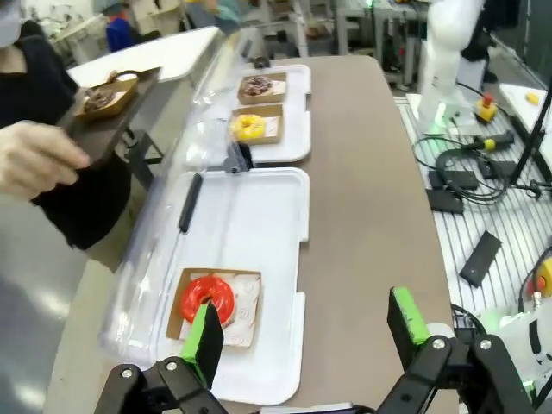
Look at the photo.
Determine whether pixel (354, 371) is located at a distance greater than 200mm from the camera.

Yep

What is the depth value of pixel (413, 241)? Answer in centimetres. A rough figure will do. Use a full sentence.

The z-distance from the camera to pixel (413, 241) is 53cm.

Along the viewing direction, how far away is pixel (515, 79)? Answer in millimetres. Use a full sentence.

Pixel (515, 79) sits 2359mm from the camera.

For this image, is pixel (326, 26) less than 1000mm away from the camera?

Nope

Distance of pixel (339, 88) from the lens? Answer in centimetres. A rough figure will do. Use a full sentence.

The distance between the lens and pixel (339, 88) is 87cm.

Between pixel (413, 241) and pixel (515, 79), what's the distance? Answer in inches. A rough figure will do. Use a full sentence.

A straight line from pixel (413, 241) to pixel (515, 79) would be 127in long.

